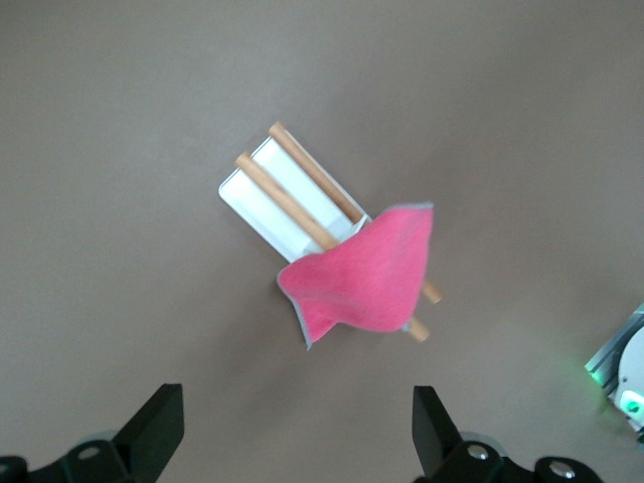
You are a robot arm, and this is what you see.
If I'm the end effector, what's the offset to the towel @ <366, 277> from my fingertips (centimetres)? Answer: 4.6cm to the right / 2.0cm up / 17.3cm forward
